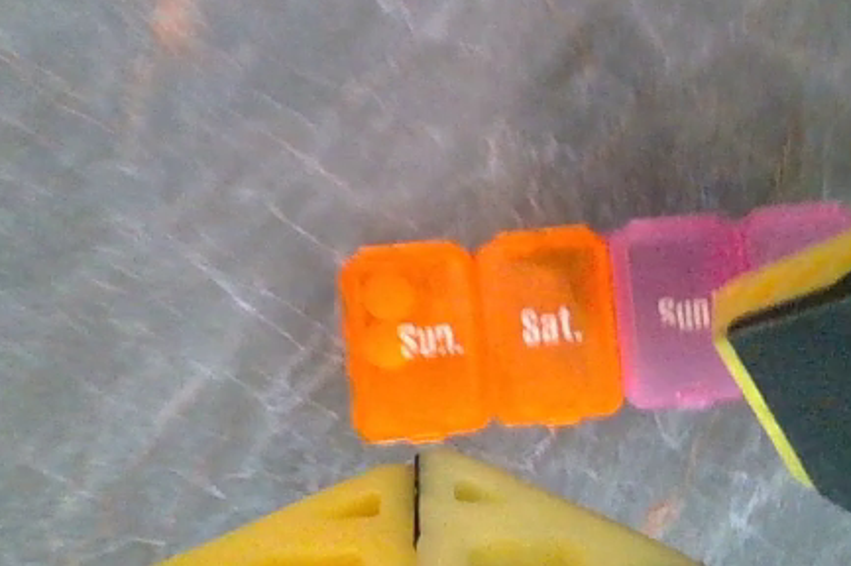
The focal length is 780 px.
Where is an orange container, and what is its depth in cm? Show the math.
Location: (549, 315)
Edge pixels: (539, 231), (558, 423)
Size in the image = sqrt((558 - 539)**2 + (423 - 231)**2) = 193 px
True size ~ 4.0 cm
Depth = focal length * true size / size in the image = 780 * 4.0 / 193 = 16.2 cm
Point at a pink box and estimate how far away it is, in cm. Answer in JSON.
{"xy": [671, 262], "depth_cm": 16.5}
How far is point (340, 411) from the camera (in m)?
0.180
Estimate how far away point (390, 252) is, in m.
0.164
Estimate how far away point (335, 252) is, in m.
0.184
